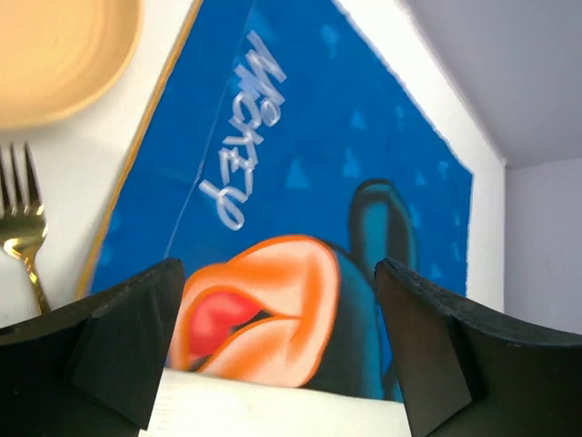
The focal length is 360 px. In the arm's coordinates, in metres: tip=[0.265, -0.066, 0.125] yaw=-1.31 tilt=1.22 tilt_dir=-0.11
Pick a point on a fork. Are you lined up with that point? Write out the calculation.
Fork: at (23, 222)
Where the gripper would land if it went straight down: (157, 272)
Offset right in the image: about -0.074 m
Offset up in the image: about 0.024 m
Image right, in the arm's axes = (cos(yaw), sin(yaw)) = (cos(-1.31), sin(-1.31)) = (0.258, -0.966)
Image up, in the arm's axes = (-sin(yaw), cos(yaw)) = (0.966, 0.258)
Move = offset right * image right + offset up * image up = -0.074 * (0.258, -0.966) + 0.024 * (0.966, 0.258) = (0.004, 0.078) m
Target = tip + move = (0.265, -0.066) + (0.004, 0.078) = (0.269, 0.012) m
Length of the move = sqrt(0.004^2 + 0.078^2) = 0.078 m
Lined up (within 0.02 m)? 0.078 >= 0.02, so no
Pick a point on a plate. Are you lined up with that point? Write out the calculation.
Plate: at (65, 49)
Where the gripper would land if it went straight down: (157, 272)
Offset right in the image: about -0.065 m
Offset up in the image: about 0.127 m
Image right, in the arm's axes = (cos(yaw), sin(yaw)) = (cos(-1.31), sin(-1.31)) = (0.258, -0.966)
Image up, in the arm's axes = (-sin(yaw), cos(yaw)) = (0.966, 0.258)
Move = offset right * image right + offset up * image up = -0.065 * (0.258, -0.966) + 0.127 * (0.966, 0.258) = (0.106, 0.096) m
Target = tip + move = (0.265, -0.066) + (0.106, 0.096) = (0.371, 0.030) m
Length of the move = sqrt(0.106^2 + 0.096^2) = 0.143 m
Lined up (within 0.02 m)? 0.143 >= 0.02, so no
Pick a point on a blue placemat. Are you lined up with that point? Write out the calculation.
Blue placemat: at (289, 168)
Where the gripper would land if it went straight down: (157, 272)
Offset right in the image: about 0.117 m
Offset up in the image: about 0.097 m
Image right, in the arm's axes = (cos(yaw), sin(yaw)) = (cos(-1.31), sin(-1.31)) = (0.258, -0.966)
Image up, in the arm's axes = (-sin(yaw), cos(yaw)) = (0.966, 0.258)
Move = offset right * image right + offset up * image up = 0.117 * (0.258, -0.966) + 0.097 * (0.966, 0.258) = (0.124, -0.088) m
Target = tip + move = (0.265, -0.066) + (0.124, -0.088) = (0.389, -0.154) m
Length of the move = sqrt(0.124^2 + (-0.088)^2) = 0.152 m
Lined up (within 0.02 m)? 0.152 >= 0.02, so no
